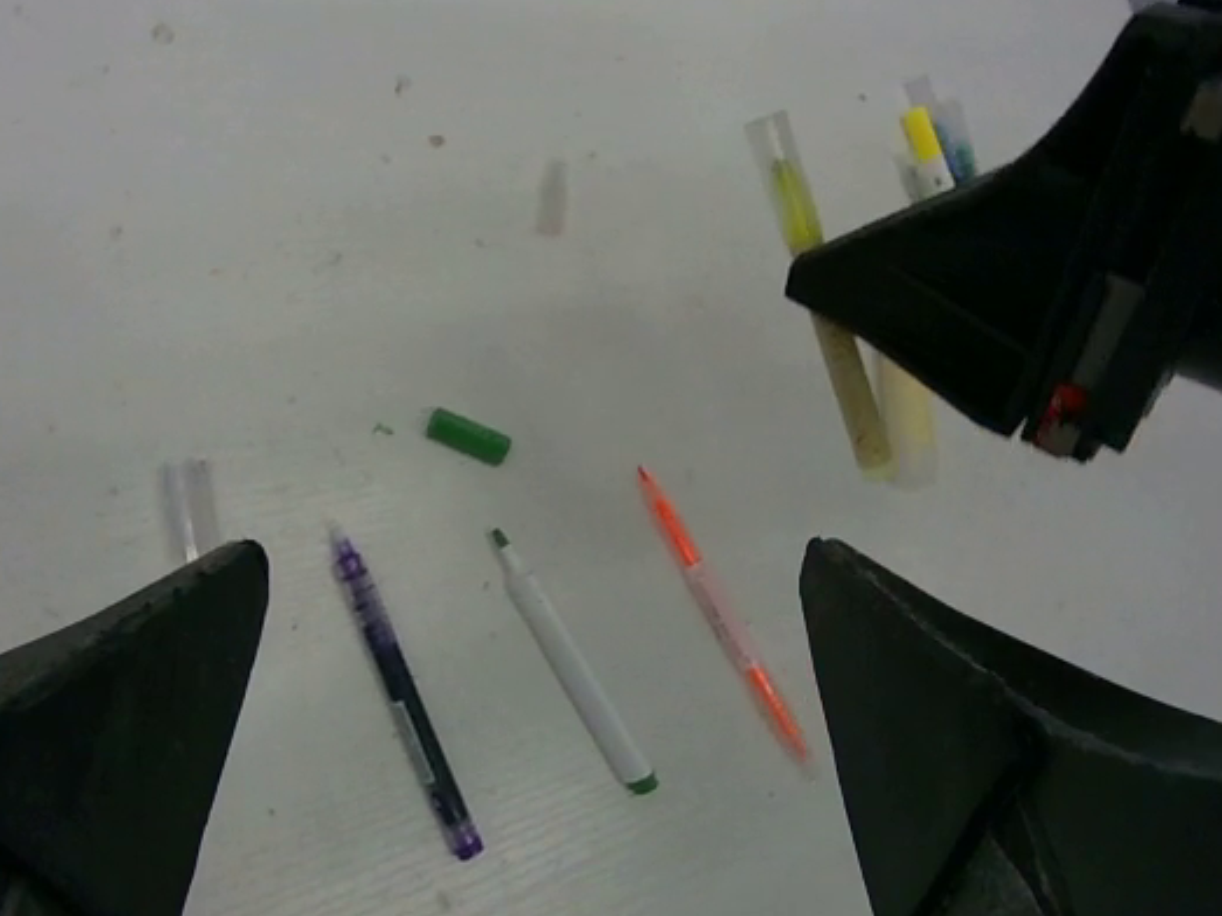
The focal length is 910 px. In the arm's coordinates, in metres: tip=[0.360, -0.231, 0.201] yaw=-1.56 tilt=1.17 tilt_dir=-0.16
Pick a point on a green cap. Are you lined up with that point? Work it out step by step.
Green cap: pixel (470, 438)
Where the gripper would land if it went straight down: (354, 621)
Error right in the picture ≈ 0.037 m
Error up in the picture ≈ 0.068 m
Picture right, in the arm's axes = (cos(yaw), sin(yaw)) = (cos(-1.56), sin(-1.56)) = (0.011, -1.000)
Picture up, in the arm's axes = (-sin(yaw), cos(yaw)) = (1.000, 0.011)
Move = error right × picture right + error up × picture up = 0.037 × (0.011, -1.000) + 0.068 × (1.000, 0.011) = (0.068, -0.036) m
Target = tip + move = (0.360, -0.231) + (0.068, -0.036) = (0.428, -0.267) m
Length of the move = √(0.068² + (-0.036)²) = 0.077 m
Lined up (within 0.02 m)? 0.077 ≥ 0.02, so no
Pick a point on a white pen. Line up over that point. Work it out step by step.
White pen: pixel (559, 648)
Where the gripper would land if it went straight down: (354, 621)
Error right in the picture ≈ 0.075 m
Error up in the picture ≈ -0.008 m
Picture right, in the arm's axes = (cos(yaw), sin(yaw)) = (cos(-1.56), sin(-1.56)) = (0.011, -1.000)
Picture up, in the arm's axes = (-sin(yaw), cos(yaw)) = (1.000, 0.011)
Move = error right × picture right + error up × picture up = 0.075 × (0.011, -1.000) + (-0.008) × (1.000, 0.011) = (-0.007, -0.075) m
Target = tip + move = (0.360, -0.231) + (-0.007, -0.075) = (0.353, -0.306) m
Length of the move = √((-0.007)² + (-0.075)²) = 0.075 m
Lined up before the move (within 0.02 m)? 0.075 ≥ 0.02, so no
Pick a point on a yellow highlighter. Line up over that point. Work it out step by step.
Yellow highlighter: pixel (772, 139)
Where the gripper would land if it went straight down: (354, 621)
Error right in the picture ≈ 0.186 m
Error up in the picture ≈ 0.241 m
Picture right, in the arm's axes = (cos(yaw), sin(yaw)) = (cos(-1.56), sin(-1.56)) = (0.011, -1.000)
Picture up, in the arm's axes = (-sin(yaw), cos(yaw)) = (1.000, 0.011)
Move = error right × picture right + error up × picture up = 0.186 × (0.011, -1.000) + 0.241 × (1.000, 0.011) = (0.243, -0.183) m
Target = tip + move = (0.360, -0.231) + (0.243, -0.183) = (0.603, -0.414) m
Length of the move = √(0.243² + (-0.183)²) = 0.304 m
Lined up before the move (within 0.02 m)? 0.304 ≥ 0.02, so no
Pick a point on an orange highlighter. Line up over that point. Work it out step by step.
Orange highlighter: pixel (730, 629)
Where the gripper would land if it went straight down: (354, 621)
Error right in the picture ≈ 0.150 m
Error up in the picture ≈ 0.001 m
Picture right, in the arm's axes = (cos(yaw), sin(yaw)) = (cos(-1.56), sin(-1.56)) = (0.011, -1.000)
Picture up, in the arm's axes = (-sin(yaw), cos(yaw)) = (1.000, 0.011)
Move = error right × picture right + error up × picture up = 0.150 × (0.011, -1.000) + 0.001 × (1.000, 0.011) = (0.003, -0.150) m
Target = tip + move = (0.360, -0.231) + (0.003, -0.150) = (0.363, -0.381) m
Length of the move = √(0.003² + (-0.150)²) = 0.150 m
Lined up before the move (within 0.02 m)? 0.150 ≥ 0.02, so no
